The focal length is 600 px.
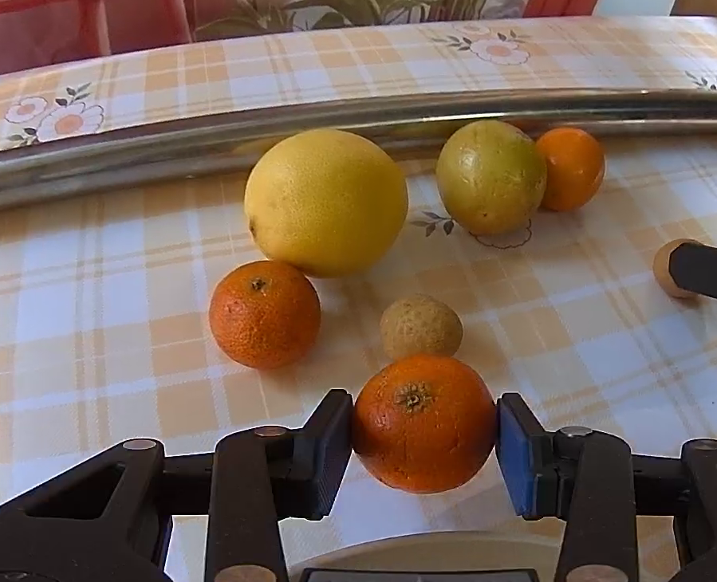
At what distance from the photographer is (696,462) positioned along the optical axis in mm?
82

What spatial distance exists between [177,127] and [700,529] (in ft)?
0.786

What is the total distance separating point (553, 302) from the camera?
9.17 inches

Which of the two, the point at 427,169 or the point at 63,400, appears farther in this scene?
the point at 427,169

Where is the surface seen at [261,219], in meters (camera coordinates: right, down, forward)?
(-0.034, -0.024, 0.204)

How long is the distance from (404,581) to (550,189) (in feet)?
0.729

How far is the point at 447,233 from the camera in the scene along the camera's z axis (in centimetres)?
25.3

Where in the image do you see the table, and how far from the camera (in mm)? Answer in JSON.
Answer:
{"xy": [33, 297], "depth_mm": 216}

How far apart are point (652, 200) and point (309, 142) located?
18.3 cm

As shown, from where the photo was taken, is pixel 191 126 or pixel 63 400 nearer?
pixel 63 400

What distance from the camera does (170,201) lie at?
25.2cm

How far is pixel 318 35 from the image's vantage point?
365 millimetres

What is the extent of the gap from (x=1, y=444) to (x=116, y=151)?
0.131 meters

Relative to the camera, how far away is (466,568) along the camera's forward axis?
0.141 m

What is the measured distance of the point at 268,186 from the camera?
7.91 inches

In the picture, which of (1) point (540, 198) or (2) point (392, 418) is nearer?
(2) point (392, 418)

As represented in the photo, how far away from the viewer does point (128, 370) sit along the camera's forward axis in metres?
0.201

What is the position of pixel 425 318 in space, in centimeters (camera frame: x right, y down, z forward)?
(2.2, 0.9, 19.7)
